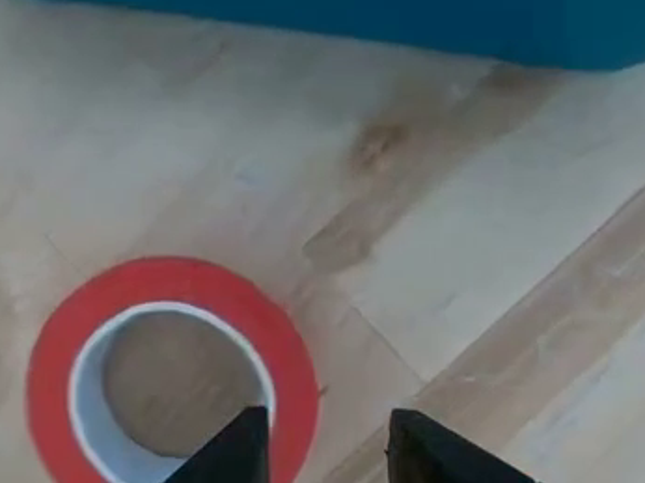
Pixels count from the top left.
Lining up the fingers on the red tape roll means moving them 0.049m to the left and 0.027m down.
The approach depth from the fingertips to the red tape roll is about 0.026m.
